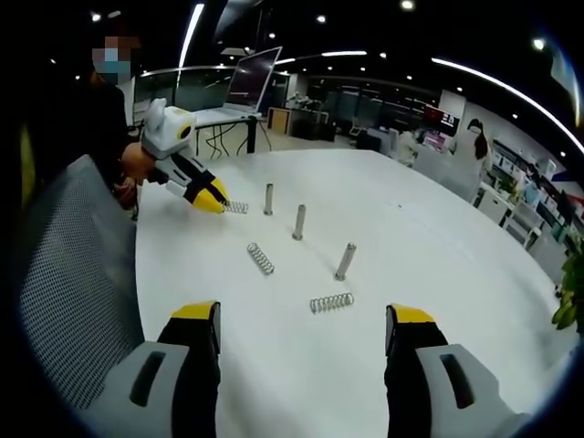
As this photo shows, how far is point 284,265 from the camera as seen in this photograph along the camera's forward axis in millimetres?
262

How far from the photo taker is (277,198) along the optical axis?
0.41 meters

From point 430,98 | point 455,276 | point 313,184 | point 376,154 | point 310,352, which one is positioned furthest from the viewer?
point 430,98

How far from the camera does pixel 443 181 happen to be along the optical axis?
905 millimetres

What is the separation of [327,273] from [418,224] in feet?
1.02

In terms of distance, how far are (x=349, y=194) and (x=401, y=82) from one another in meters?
5.60

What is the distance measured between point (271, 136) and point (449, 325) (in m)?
4.87

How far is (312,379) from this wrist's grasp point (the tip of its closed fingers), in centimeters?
9.0

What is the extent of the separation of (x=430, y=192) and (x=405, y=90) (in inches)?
203.08

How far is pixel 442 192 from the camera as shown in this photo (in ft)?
2.35

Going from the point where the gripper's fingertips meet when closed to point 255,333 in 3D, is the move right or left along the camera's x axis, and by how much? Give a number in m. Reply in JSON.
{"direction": "left", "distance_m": 0.049}

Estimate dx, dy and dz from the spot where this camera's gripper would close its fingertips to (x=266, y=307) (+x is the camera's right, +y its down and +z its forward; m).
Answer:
(-0.041, 0.035, 0.078)

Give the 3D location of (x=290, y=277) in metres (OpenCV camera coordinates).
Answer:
(-0.011, 0.072, 0.245)

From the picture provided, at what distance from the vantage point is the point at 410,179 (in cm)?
74.1

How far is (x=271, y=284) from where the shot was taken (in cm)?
23.2

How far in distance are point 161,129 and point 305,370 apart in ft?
1.09

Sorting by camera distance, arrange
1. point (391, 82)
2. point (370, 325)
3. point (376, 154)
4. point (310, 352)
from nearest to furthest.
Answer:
point (310, 352) < point (370, 325) < point (376, 154) < point (391, 82)

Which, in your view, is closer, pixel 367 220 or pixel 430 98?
pixel 367 220

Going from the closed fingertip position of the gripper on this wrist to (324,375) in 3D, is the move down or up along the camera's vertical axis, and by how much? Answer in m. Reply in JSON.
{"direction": "down", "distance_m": 0.088}

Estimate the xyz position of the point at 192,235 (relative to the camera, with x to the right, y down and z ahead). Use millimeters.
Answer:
(-172, 22, 276)

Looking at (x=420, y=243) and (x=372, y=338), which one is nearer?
(x=372, y=338)

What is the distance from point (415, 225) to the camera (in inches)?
16.11

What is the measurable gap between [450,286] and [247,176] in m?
0.53

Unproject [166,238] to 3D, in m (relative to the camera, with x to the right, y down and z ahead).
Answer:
(-0.215, 0.026, 0.260)

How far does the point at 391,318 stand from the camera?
7.8 cm

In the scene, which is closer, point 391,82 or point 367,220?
point 367,220

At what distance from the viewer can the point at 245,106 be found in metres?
0.55
